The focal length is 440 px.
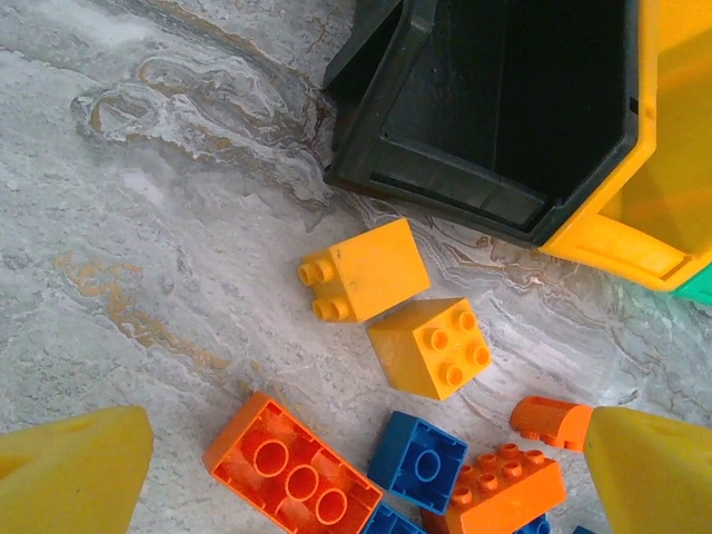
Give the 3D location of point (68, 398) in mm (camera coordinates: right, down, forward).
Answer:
(-100, 45, 148)

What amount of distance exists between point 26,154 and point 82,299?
5.4cm

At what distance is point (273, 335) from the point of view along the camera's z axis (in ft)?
0.60

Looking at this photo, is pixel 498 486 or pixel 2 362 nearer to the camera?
pixel 2 362

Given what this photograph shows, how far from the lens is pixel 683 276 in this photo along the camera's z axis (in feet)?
0.87

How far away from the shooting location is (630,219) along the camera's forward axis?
0.30 metres

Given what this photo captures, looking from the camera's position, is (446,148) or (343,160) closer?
(343,160)

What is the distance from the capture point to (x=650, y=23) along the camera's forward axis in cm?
20.0

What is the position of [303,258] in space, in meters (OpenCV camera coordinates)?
(-0.025, -0.004, 0.191)

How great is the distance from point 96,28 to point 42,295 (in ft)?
0.33

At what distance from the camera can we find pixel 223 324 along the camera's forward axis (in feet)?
0.57

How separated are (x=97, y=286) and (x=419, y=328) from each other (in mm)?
120

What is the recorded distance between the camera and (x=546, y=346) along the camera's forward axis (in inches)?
10.26

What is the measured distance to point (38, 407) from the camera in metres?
0.14

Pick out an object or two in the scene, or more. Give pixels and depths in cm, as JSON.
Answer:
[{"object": "yellow lego", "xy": [367, 270], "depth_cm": 17.2}]

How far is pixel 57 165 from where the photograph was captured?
15.3 centimetres

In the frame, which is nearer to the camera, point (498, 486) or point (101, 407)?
point (101, 407)

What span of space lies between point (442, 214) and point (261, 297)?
0.290 feet
